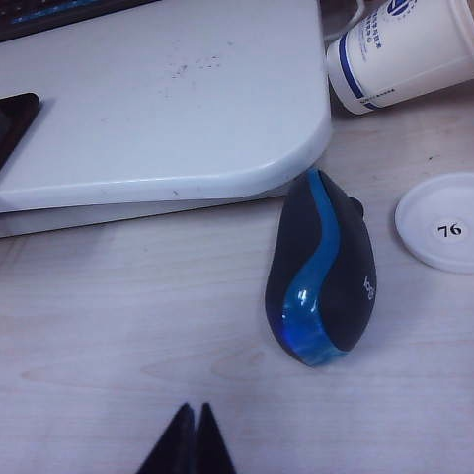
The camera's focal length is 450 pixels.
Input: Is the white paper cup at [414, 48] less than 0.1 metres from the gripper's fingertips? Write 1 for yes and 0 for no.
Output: 0
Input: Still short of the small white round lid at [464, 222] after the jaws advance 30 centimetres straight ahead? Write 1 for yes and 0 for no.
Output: 0
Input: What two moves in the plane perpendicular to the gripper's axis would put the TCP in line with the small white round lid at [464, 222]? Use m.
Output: 0.124 metres right, 0.037 metres down.
